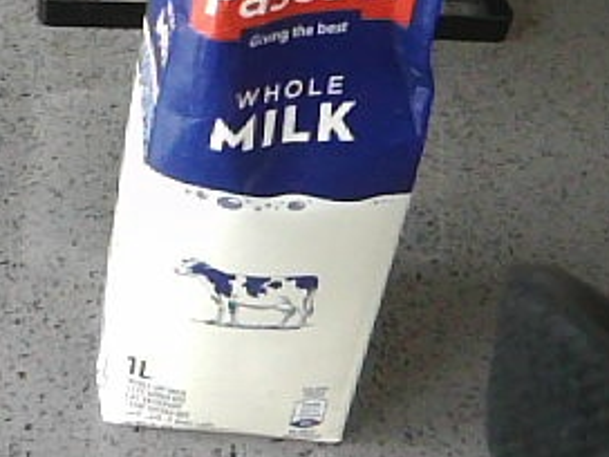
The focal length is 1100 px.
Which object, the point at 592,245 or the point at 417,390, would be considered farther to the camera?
the point at 592,245

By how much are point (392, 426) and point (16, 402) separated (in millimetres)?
117

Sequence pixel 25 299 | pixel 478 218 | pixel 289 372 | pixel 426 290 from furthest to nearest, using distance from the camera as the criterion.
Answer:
pixel 478 218
pixel 426 290
pixel 25 299
pixel 289 372

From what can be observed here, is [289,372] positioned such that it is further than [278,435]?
No

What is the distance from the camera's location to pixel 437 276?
0.412 meters

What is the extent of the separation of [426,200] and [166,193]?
0.191 m

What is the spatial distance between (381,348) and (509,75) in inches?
7.18

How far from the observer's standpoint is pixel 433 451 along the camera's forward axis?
35.8 cm

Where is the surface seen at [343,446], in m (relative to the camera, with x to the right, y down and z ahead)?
(0.011, 0.065, 0.352)

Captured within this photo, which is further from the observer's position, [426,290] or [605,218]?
[605,218]

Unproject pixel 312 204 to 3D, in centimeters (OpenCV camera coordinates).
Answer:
(0.2, -0.6, 27.1)

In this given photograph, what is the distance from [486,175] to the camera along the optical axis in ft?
1.497

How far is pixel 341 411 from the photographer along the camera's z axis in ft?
1.113

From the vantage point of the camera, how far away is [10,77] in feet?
1.473

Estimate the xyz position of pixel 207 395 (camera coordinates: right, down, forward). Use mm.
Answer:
(-28, 48, 326)

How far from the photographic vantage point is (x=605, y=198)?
460 mm

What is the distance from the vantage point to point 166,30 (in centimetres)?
24.5

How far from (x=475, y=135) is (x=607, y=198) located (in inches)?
2.23

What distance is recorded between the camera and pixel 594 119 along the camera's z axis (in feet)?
1.633

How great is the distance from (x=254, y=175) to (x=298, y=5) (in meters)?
0.044

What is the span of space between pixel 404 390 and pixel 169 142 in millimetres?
150

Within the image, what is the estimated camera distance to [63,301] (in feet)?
1.217

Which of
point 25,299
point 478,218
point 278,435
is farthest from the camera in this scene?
point 478,218
